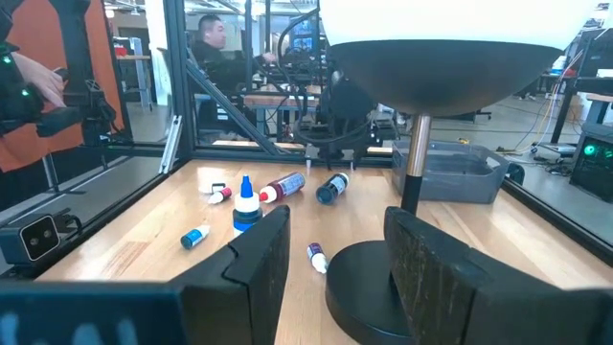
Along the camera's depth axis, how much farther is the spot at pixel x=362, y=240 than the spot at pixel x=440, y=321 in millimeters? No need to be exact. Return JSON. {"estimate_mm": 384}
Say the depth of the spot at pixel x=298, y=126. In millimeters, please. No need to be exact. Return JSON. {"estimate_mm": 559}
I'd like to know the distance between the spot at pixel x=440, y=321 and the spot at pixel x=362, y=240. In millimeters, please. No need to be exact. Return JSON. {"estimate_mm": 393}
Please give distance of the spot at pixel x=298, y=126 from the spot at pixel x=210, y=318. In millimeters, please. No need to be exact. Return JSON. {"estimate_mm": 524}
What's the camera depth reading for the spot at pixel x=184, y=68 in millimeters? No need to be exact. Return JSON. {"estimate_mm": 751}
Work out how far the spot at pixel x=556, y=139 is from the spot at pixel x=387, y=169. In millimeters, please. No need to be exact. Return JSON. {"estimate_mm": 4154}
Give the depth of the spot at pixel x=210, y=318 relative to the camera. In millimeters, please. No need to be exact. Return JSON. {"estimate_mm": 45}
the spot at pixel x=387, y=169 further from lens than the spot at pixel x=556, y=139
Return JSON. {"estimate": false}
